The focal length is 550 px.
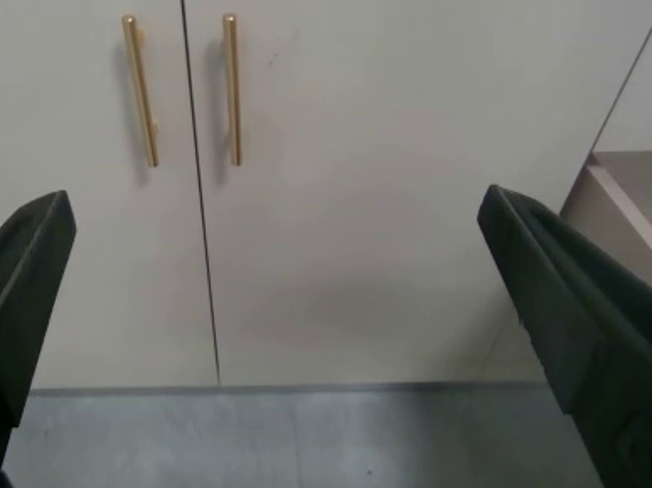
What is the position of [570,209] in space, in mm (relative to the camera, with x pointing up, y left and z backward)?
(39, -268, -665)

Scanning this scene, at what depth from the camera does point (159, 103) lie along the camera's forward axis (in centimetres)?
47.4

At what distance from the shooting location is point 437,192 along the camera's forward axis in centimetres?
60.5

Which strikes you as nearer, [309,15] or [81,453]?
[309,15]

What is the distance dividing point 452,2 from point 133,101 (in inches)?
10.92

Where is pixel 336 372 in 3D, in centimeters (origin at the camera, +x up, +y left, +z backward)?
(-19.0, -1.0, -83.4)

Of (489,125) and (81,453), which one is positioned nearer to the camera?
(489,125)

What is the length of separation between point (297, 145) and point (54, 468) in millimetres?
636

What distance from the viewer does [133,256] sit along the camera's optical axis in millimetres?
605

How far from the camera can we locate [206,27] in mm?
432

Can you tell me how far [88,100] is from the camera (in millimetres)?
460

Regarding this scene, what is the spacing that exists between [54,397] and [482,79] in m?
0.792

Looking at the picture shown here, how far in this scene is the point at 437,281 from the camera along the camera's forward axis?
713 millimetres

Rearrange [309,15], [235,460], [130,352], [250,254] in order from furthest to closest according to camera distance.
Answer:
[235,460], [130,352], [250,254], [309,15]

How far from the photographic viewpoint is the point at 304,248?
0.638 metres

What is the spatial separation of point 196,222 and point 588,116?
1.310ft

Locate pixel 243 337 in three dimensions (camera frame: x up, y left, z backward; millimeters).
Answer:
(-126, 114, -742)

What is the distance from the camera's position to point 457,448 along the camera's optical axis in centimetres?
89.6

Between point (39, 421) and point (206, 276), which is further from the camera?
point (39, 421)

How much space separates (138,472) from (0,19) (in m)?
0.665

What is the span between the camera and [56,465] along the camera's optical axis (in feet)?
2.600

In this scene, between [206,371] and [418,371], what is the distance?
0.314 m

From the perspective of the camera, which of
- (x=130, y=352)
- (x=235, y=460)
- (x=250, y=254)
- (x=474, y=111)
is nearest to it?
(x=474, y=111)
